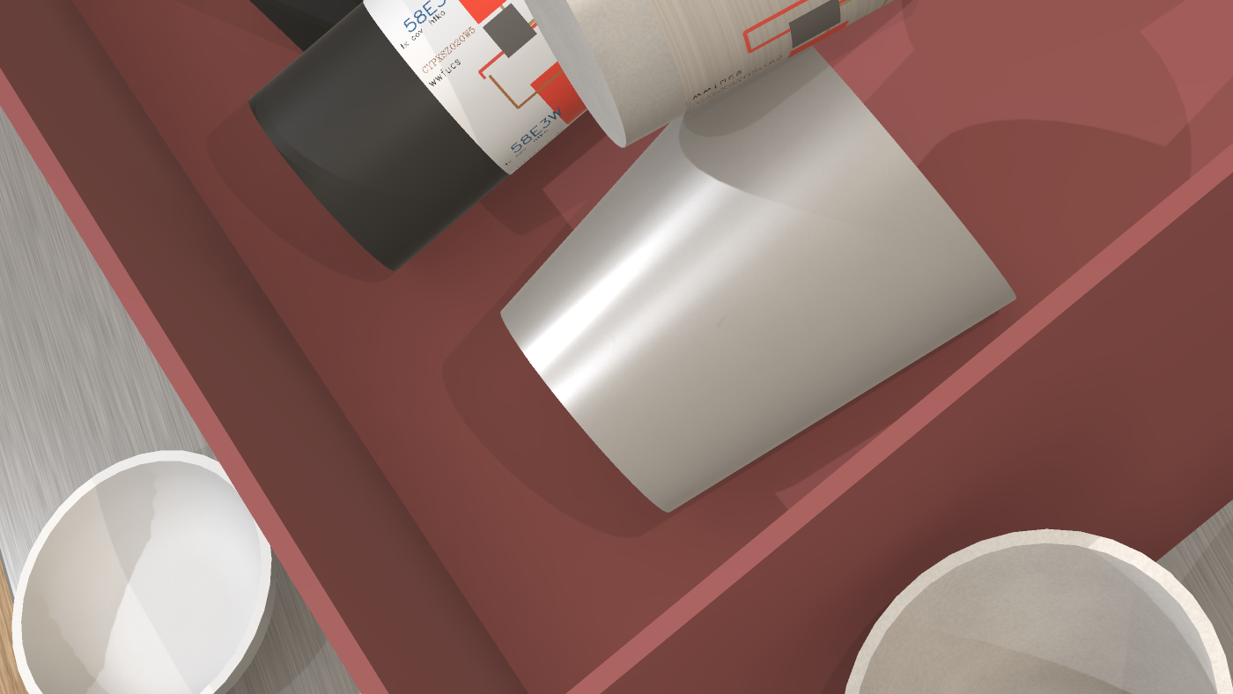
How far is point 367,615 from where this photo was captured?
2.009 feet

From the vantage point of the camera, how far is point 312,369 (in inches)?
30.08

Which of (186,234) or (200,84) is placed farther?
(200,84)

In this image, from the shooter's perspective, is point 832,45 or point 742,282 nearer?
point 742,282

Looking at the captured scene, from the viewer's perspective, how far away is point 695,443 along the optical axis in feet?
2.118

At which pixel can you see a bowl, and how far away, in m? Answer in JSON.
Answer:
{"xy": [145, 584], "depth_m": 0.761}

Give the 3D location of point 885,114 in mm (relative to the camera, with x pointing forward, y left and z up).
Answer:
(724, -69, 59)

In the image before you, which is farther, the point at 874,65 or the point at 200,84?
the point at 200,84

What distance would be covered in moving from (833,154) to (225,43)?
265 millimetres

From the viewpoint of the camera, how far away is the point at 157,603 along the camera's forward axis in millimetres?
757

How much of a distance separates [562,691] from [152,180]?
0.183 m

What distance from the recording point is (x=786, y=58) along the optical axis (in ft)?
2.034

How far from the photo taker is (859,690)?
0.571 meters

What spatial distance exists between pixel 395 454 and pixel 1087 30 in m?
0.210

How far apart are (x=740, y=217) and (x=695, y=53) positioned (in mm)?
50

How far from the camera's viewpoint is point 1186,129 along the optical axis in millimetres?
687

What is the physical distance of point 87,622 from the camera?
0.760 meters

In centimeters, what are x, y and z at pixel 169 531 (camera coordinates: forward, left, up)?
(76.3, 12.1, -5.0)
